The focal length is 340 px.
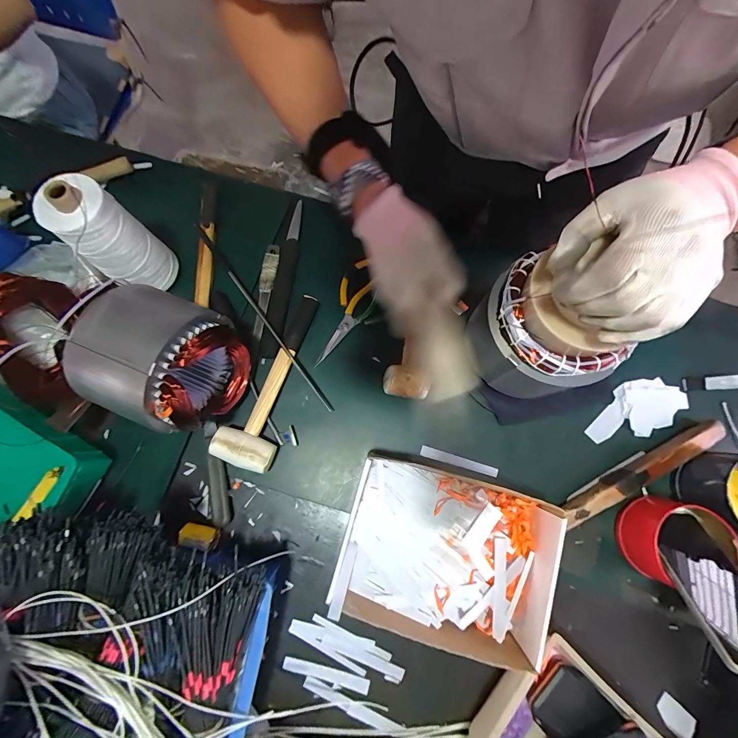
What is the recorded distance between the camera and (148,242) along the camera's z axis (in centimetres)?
47.1

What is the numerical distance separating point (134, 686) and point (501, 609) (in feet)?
1.298

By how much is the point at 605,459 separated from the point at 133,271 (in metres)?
0.717

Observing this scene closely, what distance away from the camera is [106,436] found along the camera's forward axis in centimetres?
48.9

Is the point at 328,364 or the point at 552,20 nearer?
the point at 552,20

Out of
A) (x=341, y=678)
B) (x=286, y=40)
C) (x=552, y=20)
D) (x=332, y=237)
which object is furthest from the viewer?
(x=332, y=237)

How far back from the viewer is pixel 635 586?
45.2 cm

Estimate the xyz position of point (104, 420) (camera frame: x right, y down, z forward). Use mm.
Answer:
(-379, 74, 484)

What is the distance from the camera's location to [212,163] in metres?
1.005

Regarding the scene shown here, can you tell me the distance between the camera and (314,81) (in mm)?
313

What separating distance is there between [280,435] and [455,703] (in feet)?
1.330

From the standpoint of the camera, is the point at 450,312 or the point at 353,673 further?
the point at 353,673

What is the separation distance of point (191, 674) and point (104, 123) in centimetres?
145.5

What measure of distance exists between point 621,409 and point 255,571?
53.5 centimetres

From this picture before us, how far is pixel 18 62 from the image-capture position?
2.906ft

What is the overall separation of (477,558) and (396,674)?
0.187m

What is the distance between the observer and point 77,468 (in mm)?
414

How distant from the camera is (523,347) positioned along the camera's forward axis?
0.351 m

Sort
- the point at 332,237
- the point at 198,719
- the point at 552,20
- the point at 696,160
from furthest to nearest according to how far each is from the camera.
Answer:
the point at 332,237 → the point at 198,719 → the point at 696,160 → the point at 552,20

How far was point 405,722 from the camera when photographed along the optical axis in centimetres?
41.9

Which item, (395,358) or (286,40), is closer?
(286,40)

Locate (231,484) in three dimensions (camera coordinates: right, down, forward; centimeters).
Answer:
(-19.5, 16.4, 47.8)

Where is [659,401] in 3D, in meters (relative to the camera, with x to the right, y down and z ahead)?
(0.426, 0.048, 0.496)
